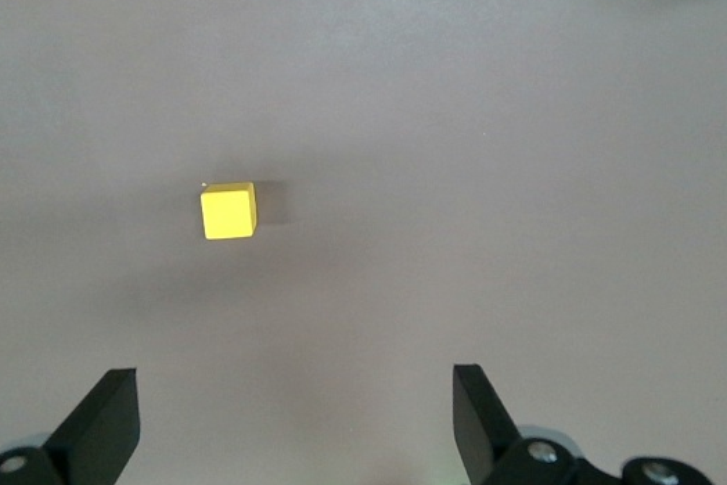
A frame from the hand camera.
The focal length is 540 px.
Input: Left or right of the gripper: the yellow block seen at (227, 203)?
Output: left
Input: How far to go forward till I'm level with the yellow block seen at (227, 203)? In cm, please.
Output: ~38.2 centimeters
